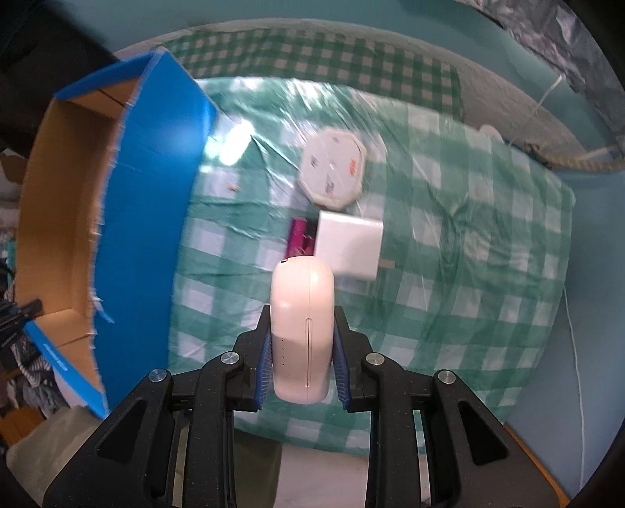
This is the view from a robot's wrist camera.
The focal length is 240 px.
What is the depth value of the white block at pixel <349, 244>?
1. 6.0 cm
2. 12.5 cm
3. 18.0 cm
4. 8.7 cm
3
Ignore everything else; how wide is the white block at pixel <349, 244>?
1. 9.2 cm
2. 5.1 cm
2
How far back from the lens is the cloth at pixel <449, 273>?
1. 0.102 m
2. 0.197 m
2
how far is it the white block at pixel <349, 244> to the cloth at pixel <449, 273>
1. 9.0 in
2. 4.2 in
2
